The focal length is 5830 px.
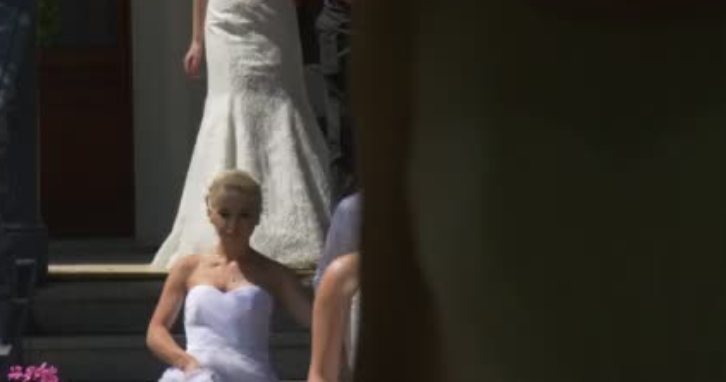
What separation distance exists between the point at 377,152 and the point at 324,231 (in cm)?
1771

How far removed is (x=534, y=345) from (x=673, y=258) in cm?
10

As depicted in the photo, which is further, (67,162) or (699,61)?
(67,162)

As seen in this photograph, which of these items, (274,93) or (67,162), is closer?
(274,93)

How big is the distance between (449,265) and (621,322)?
12 centimetres

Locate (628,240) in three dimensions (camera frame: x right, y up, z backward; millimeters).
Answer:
(162, -30, -3540)

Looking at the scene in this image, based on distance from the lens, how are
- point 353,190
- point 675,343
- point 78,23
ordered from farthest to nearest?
point 78,23 → point 353,190 → point 675,343

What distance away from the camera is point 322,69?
1955cm

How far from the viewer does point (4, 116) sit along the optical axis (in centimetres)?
2032

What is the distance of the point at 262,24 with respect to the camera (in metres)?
21.5

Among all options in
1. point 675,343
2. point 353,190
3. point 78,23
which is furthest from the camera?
point 78,23

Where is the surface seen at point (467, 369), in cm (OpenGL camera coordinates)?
(6, -11, -356)

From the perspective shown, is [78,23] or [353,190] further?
[78,23]

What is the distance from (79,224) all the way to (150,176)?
1.32 metres

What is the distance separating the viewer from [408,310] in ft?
11.7

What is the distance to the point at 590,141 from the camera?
11.7 feet

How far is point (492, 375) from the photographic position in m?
3.57

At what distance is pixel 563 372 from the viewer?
3539mm

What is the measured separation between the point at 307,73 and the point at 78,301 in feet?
14.8

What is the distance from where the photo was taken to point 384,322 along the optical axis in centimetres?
358

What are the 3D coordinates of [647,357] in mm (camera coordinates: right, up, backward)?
(172, -100, -3511)

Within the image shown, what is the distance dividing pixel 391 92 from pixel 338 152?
1579 centimetres

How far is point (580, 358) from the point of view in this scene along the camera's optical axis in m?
3.52
